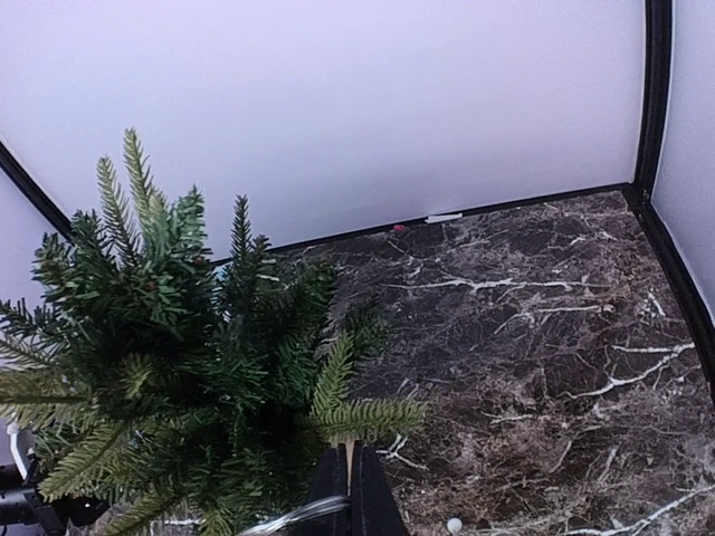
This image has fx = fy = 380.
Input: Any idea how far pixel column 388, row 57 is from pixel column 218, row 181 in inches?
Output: 14.4
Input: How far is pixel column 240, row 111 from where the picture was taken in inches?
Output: 21.3
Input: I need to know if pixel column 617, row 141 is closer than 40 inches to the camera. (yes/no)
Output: yes
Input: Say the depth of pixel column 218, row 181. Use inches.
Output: 25.6
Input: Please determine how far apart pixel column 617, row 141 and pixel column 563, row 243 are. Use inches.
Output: 8.3
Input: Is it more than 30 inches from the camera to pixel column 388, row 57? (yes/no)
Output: no
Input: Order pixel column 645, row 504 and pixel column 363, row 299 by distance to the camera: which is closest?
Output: pixel column 645, row 504
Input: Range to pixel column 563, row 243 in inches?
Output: 19.7
